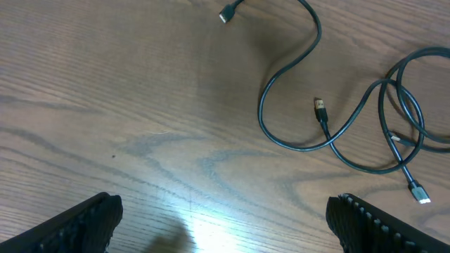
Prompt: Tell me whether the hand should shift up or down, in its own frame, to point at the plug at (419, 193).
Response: For pointing at the plug at (419, 193), the required vertical shift in the gripper frame is down.

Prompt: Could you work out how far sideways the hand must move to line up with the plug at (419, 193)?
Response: 10.5 in right to line up with the plug at (419, 193).

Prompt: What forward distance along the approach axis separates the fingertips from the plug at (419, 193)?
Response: 6.7 in.

